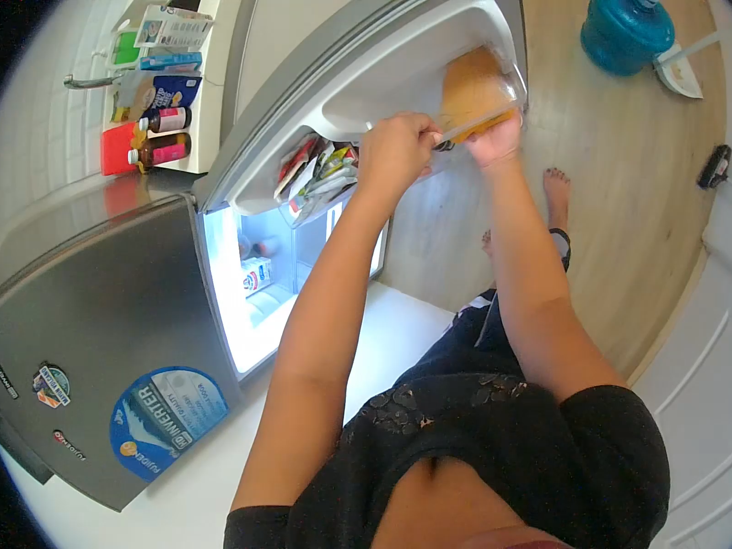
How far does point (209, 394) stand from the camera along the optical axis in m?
0.514

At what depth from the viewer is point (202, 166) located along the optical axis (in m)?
0.390

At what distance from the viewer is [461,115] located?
31.6 cm

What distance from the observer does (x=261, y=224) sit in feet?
3.690

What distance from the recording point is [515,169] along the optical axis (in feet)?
1.010

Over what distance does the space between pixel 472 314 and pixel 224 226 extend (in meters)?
0.703

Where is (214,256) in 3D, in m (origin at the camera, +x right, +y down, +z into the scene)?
(-0.403, -0.047, 0.669)

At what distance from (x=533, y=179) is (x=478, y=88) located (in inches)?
28.81

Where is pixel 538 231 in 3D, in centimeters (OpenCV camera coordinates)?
(20.3, -5.2, 28.5)

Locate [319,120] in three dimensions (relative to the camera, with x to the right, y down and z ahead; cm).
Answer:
(-5.6, -17.2, 28.0)

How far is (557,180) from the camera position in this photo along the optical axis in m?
0.792

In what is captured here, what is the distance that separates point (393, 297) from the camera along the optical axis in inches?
51.99

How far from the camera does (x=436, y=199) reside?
1.119m

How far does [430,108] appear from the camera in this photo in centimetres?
33.6
